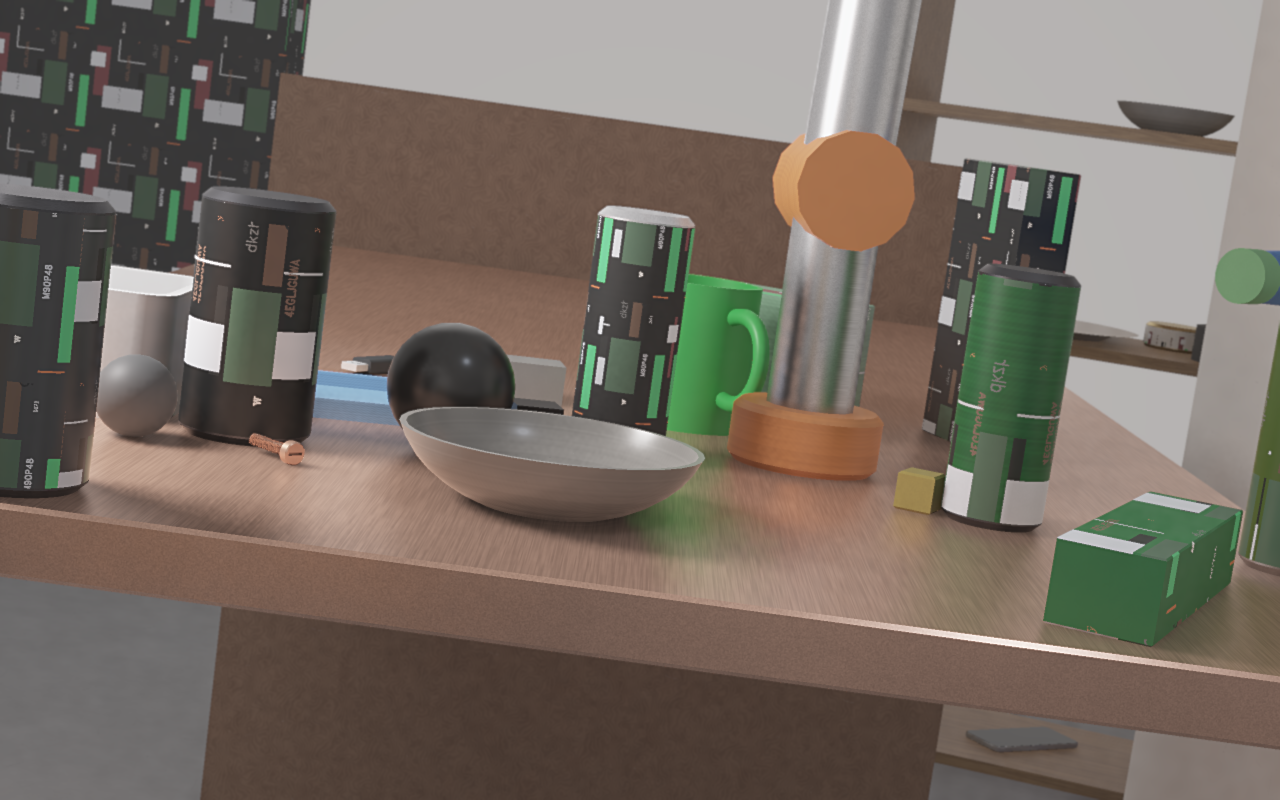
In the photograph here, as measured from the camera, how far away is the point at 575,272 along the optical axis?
7.310ft

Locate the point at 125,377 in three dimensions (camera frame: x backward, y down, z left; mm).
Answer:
(-995, -11, 244)

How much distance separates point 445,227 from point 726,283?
3.100ft

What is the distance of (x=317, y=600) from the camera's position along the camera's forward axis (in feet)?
2.759

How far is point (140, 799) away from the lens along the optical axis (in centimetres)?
238.2

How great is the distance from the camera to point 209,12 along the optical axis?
3495mm

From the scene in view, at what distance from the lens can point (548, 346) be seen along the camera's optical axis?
160.4cm

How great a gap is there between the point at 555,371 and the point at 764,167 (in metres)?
0.957

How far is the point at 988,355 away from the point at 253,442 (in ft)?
1.220

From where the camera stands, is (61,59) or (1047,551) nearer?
(1047,551)

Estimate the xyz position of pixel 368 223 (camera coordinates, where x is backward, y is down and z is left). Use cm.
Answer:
(-222.3, -18.7, 28.8)

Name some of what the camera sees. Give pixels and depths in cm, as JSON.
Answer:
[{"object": "can", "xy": [633, 317], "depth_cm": 112.2}]

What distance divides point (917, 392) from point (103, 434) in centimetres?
78.4

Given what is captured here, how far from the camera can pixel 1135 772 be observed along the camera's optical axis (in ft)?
7.506

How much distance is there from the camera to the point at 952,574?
0.956 meters

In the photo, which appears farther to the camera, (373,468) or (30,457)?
(373,468)

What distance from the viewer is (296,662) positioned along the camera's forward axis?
2.290 meters

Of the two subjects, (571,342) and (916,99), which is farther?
(916,99)
